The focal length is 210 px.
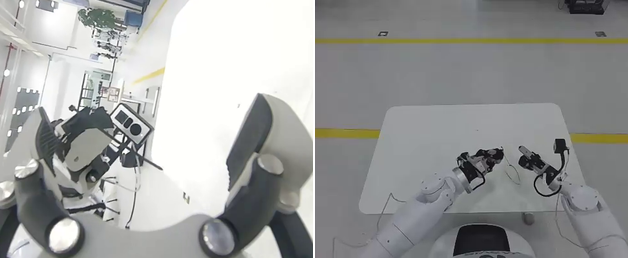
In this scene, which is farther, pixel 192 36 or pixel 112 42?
pixel 112 42

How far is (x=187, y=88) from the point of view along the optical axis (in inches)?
23.11

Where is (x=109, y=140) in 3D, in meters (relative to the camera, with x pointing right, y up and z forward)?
(-0.050, -0.010, 0.216)

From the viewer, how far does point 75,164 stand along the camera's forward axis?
0.635ft

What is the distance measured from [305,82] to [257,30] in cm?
13.7

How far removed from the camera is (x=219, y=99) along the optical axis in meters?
0.431

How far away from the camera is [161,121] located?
76.7 cm

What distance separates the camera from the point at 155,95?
3193 mm

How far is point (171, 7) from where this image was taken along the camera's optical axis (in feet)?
9.945

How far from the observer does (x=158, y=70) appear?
3250 mm

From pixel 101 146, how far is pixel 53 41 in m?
7.795

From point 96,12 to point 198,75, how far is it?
18.598ft

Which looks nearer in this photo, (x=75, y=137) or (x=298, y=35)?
(x=75, y=137)

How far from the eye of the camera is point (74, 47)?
655.5cm

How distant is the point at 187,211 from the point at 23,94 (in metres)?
7.103

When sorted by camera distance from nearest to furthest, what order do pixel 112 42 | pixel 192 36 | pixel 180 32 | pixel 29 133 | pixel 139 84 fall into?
pixel 29 133 → pixel 192 36 → pixel 180 32 → pixel 139 84 → pixel 112 42

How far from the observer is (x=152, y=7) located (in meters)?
4.277

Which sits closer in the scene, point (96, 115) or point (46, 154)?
point (46, 154)

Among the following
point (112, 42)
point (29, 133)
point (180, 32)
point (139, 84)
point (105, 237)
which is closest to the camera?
point (105, 237)

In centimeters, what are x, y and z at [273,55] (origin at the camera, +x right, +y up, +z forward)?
(17.7, 11.4, 30.4)

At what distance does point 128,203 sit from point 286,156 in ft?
12.789

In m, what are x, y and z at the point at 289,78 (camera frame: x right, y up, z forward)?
(0.180, 0.071, 0.280)

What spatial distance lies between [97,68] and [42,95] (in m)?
2.163
